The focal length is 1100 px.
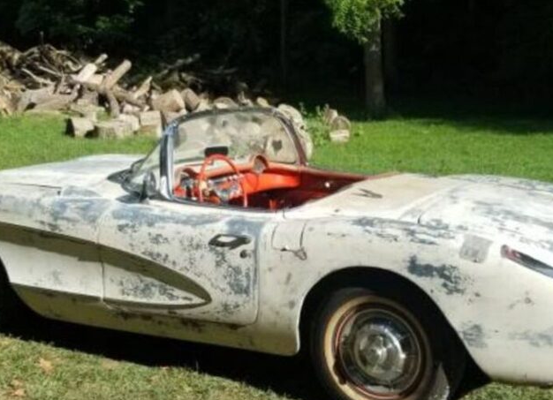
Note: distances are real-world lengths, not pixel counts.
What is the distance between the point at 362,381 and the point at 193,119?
1954mm

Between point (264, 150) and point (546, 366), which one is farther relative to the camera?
point (264, 150)

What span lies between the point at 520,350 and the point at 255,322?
1.32 metres

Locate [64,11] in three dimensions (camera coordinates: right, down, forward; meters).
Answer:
(-5.49, -4.89, 28.82)

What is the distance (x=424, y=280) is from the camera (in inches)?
187

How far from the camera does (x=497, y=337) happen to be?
4.63 m

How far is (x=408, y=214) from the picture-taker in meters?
5.12

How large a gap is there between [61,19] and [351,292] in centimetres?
2479

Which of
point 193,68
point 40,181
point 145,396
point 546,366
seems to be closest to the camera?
point 546,366

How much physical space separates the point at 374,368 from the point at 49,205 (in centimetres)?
211

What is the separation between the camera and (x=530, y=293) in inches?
180

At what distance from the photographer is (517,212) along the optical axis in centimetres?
522

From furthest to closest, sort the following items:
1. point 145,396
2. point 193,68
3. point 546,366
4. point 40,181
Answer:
point 193,68
point 40,181
point 145,396
point 546,366

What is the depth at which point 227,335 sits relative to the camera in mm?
5441

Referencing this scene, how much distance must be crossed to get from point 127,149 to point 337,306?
11.4 m

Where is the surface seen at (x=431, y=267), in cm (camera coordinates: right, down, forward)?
(67, 29, 474)

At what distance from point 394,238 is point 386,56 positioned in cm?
2501

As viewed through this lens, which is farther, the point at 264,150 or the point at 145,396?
the point at 264,150

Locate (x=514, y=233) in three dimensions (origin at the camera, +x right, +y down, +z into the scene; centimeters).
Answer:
(107, 15, 492)

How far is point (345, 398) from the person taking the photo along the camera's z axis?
5067 mm

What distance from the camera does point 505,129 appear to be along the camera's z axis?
67.8 ft

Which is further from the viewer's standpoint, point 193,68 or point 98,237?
point 193,68

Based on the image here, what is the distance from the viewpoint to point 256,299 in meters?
5.24
